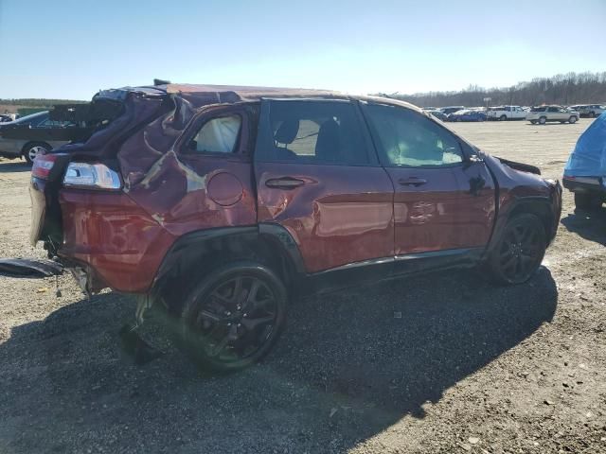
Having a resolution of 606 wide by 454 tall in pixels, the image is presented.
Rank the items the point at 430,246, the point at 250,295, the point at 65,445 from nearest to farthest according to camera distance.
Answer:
1. the point at 65,445
2. the point at 250,295
3. the point at 430,246

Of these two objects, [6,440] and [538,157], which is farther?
[538,157]

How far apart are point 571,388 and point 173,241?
2740 millimetres

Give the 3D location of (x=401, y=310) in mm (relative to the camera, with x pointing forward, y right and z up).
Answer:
(4016, 891, -755)

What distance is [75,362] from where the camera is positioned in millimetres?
3166

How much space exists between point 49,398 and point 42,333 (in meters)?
0.96

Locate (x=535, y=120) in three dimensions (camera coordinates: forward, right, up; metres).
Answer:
(43.41, 22.63, 10.37)

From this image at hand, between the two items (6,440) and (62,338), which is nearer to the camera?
(6,440)

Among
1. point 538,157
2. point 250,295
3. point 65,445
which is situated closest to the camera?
point 65,445

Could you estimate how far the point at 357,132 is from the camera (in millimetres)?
3498

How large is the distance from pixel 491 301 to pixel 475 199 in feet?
3.26

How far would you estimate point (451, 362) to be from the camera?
3.21 metres

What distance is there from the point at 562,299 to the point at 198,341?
11.2 ft

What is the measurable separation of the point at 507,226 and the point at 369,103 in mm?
1878

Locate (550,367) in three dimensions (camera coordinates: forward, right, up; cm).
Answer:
(315, 175, -99)

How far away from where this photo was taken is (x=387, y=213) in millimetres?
3496

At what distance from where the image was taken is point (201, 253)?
9.73ft

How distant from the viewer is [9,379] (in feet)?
9.78

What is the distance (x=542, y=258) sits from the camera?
4621 mm

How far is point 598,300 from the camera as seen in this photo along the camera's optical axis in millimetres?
4188

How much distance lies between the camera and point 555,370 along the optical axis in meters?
3.12

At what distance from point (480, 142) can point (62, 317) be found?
21343 mm

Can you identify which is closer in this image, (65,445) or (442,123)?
(65,445)
